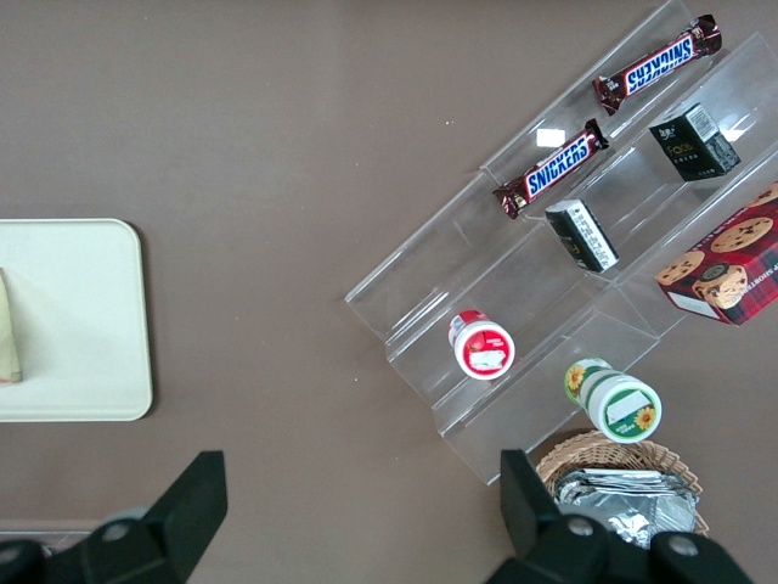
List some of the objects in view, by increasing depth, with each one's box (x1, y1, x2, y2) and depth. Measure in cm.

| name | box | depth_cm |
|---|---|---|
| white green jar | [564, 358, 663, 444] | 38.2 |
| white red jar | [449, 310, 515, 381] | 41.0 |
| chocolate candy bar | [546, 200, 619, 273] | 43.1 |
| chocolate candy bar | [494, 119, 609, 219] | 51.9 |
| clear acrylic display rack | [346, 0, 778, 483] | 60.3 |
| wicker basket | [537, 431, 709, 535] | 62.1 |

